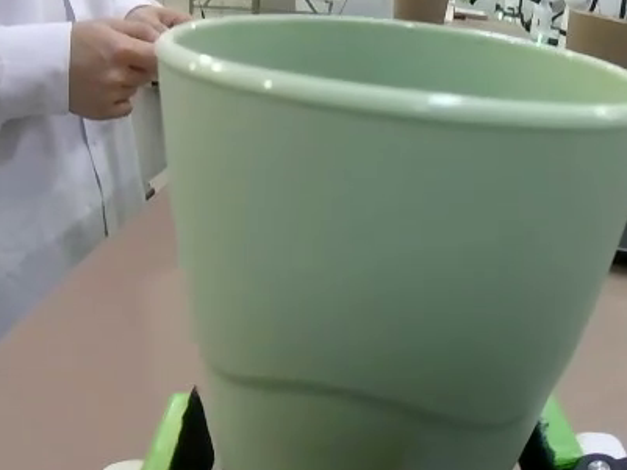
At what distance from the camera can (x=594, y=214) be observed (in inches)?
2.69

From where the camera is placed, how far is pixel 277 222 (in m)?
0.07

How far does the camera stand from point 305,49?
0.379 ft

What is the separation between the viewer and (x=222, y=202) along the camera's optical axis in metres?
0.07

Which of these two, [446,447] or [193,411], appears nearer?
[446,447]

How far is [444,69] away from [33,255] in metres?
0.49

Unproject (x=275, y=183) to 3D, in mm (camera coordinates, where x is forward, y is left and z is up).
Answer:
(64, 4, 6)

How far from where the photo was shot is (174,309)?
0.27m

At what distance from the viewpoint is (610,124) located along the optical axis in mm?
61

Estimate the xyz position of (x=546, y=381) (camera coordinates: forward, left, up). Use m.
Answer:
(0.087, -0.038, -0.025)

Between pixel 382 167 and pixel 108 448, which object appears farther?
pixel 108 448

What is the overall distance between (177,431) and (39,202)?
1.486 ft

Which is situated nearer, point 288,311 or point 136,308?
point 288,311

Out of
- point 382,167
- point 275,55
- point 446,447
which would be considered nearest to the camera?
point 382,167

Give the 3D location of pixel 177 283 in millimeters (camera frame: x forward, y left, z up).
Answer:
(295, 72, -26)

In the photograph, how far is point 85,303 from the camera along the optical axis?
271mm

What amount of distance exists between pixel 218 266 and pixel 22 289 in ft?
1.68

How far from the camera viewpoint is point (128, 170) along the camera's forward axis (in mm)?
642

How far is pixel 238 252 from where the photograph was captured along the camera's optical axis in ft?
0.23

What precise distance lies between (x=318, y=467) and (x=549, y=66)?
0.280 ft

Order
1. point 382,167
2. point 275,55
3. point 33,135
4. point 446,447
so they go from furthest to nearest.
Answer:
point 33,135
point 275,55
point 446,447
point 382,167

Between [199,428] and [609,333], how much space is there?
0.23 m
